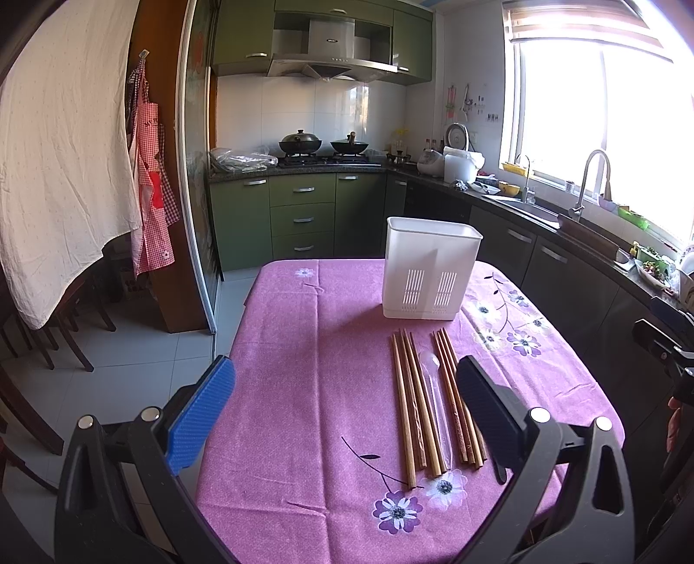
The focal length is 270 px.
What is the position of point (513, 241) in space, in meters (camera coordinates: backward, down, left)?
(-0.957, -0.181, -0.716)

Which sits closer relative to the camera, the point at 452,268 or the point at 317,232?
the point at 452,268

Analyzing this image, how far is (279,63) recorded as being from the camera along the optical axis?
4.447 feet

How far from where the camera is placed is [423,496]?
7.62 inches

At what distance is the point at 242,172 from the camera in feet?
5.152

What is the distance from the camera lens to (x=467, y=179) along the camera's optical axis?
134.9 cm

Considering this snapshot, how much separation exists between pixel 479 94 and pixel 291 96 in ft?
4.941

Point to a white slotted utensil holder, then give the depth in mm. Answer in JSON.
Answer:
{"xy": [427, 278], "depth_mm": 398}

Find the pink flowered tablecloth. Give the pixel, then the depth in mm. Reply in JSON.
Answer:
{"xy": [321, 356], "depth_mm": 367}

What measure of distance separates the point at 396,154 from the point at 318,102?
33.23 inches

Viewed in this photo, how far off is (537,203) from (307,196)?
1.524 m

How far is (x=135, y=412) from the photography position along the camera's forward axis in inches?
33.92

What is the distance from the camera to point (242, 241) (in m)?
1.803

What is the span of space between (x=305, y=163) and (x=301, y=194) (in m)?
0.255

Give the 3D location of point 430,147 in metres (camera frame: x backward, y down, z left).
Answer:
(-1.953, -1.156, -0.731)

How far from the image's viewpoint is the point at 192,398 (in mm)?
78

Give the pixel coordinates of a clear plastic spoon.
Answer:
(434,391)

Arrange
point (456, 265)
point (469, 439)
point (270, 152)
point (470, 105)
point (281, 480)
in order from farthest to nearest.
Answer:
point (270, 152)
point (470, 105)
point (456, 265)
point (469, 439)
point (281, 480)

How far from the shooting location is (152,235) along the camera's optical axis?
0.944 m

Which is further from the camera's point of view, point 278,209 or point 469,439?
point 278,209
